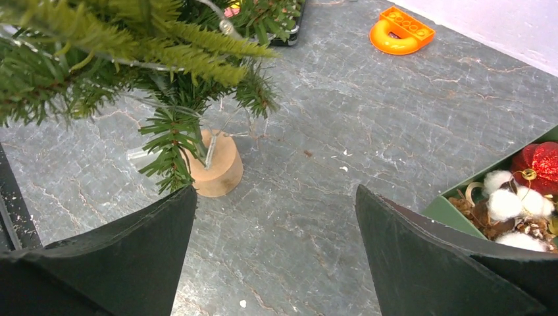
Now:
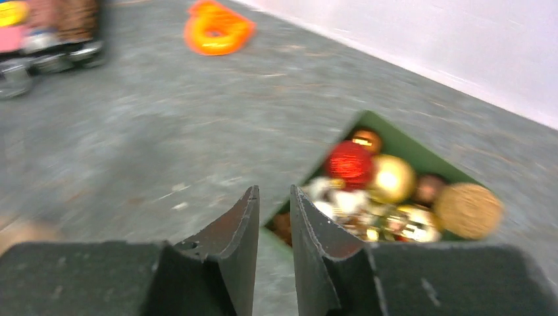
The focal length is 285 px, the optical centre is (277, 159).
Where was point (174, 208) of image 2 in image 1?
[340, 168]
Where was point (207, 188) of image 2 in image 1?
[371, 160]
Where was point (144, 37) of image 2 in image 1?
[332, 30]
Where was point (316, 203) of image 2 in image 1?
[498, 192]
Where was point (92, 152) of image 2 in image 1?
[278, 107]
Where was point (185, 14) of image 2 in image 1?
[370, 18]
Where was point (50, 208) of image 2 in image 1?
[240, 140]
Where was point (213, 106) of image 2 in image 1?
[385, 95]
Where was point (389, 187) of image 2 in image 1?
out of view
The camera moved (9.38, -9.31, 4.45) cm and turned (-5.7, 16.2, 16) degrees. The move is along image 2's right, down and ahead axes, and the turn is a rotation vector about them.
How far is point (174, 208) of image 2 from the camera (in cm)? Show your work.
Same point in image 1: (340, 168)
Lens distortion: small
Without the rotation = (340, 168) rotated by (5.7, -16.2, -16) degrees = (256, 134)
Shift in x = 256 - 174 = 82 px
Pixels from centre = 256 - 277 = -21 px
Depth = (focal length · move right - pixels from centre · move ahead) / shift = (285 · 9.38 - (-21) · 4.45) / 82 = (2673.3 - (-93.45)) / 82 = 2766.75 / 82 = 33.7 cm
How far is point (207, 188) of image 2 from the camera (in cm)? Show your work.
Same point in image 1: (371, 160)
Lens distortion: small
Without the rotation = (371, 160) rotated by (5.7, -16.2, -16) degrees = (281, 118)
Shift in x = 281 - 207 = 74 px
Pixels from centre = 281 - 277 = 4 px
Depth = (focal length · move right - pixels from centre · move ahead) / shift = (285 · 9.38 - 4 · 4.45) / 74 = (2673.3 - 17.8) / 74 = 2655.5 / 74 = 35.9 cm
